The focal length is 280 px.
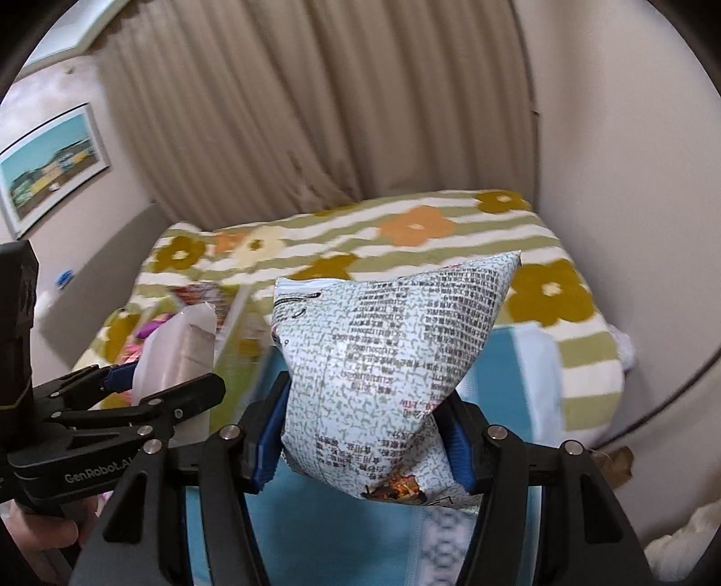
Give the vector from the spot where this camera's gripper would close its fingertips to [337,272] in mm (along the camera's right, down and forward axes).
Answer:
(-75, -151, 736)

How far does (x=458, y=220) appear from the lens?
912mm

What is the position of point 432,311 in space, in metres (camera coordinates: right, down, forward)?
(0.022, 0.001, 0.082)

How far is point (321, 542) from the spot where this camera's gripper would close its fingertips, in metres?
0.247

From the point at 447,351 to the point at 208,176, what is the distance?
1.621m

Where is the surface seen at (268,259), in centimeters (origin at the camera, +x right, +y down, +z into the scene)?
(-36.7, -19.4, 104.3)

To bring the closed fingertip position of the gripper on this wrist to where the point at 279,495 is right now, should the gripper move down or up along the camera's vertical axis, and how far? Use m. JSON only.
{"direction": "down", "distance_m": 0.191}

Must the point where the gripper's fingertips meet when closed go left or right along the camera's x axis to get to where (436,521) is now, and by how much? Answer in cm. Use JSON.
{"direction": "right", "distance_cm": 7.9}

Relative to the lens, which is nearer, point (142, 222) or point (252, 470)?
point (252, 470)

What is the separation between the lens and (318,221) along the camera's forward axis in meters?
1.143

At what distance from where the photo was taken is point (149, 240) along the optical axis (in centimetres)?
118.5

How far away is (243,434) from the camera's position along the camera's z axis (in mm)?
74

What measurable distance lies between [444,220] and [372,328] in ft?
3.118

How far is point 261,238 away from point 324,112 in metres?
0.633

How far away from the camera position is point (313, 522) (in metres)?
0.242

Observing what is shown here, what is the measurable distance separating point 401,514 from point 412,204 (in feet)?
3.471

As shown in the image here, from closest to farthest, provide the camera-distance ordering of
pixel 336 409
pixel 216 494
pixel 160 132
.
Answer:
pixel 216 494
pixel 336 409
pixel 160 132

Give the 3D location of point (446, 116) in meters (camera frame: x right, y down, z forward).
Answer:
(0.385, -0.857, 0.976)

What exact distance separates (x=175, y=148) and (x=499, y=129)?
5.455 ft

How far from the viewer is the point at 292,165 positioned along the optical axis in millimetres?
1171

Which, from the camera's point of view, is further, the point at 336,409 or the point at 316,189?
the point at 316,189

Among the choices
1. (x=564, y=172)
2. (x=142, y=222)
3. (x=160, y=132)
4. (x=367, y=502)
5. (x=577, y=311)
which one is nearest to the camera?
(x=367, y=502)

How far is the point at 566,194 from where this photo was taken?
0.812m

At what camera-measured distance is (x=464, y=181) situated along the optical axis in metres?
1.156

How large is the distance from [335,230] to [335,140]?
438 mm

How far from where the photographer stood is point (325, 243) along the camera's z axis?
102.7 cm

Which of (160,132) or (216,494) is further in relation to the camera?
(160,132)
